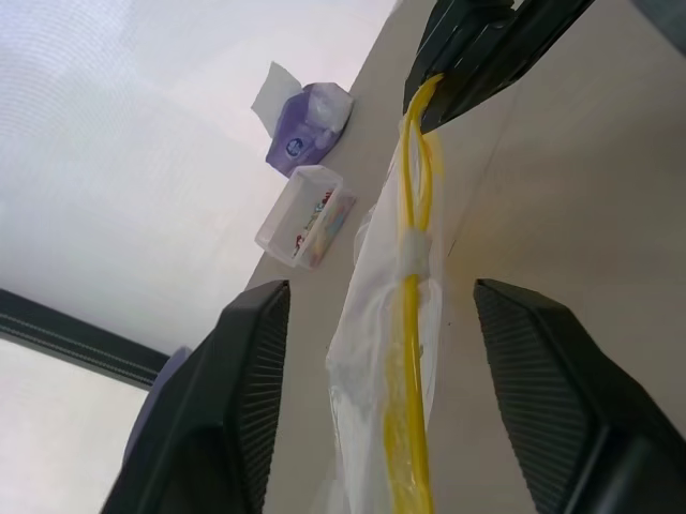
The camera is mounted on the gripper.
is point (482, 53) closer than 7.1 cm to the camera
(a) No
(b) Yes

(a)

Is point (516, 162) at a shallower depth than point (203, 55)?
(a) No
(b) Yes

(b)

If I'm looking through this camera, how far away is point (274, 155)?
(a) 33 cm
(b) 63 cm

(b)

Point (323, 199) — depth?
(a) 119 cm
(b) 187 cm
(c) 48 cm
(d) 75 cm

(c)

